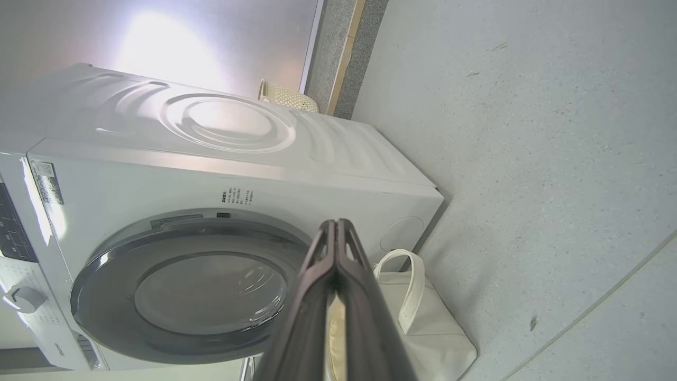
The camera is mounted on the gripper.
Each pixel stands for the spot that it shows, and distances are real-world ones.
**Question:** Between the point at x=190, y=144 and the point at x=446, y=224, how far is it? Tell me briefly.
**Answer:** I'd say 51.6 centimeters.

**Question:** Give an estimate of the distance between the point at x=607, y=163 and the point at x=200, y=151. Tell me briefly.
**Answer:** roughly 57.2 centimeters

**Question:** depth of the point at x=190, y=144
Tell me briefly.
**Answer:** It's 40.2 centimeters away.

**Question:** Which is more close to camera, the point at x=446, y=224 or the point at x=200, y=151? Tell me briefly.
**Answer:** The closer one is the point at x=200, y=151.

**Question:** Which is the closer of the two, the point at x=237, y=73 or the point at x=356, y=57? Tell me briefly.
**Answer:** Pretty sure it's the point at x=356, y=57.

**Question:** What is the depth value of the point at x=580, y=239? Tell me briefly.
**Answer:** Around 35.2 centimeters.

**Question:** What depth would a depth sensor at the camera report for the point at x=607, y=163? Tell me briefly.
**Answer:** Approximately 33.1 centimeters.

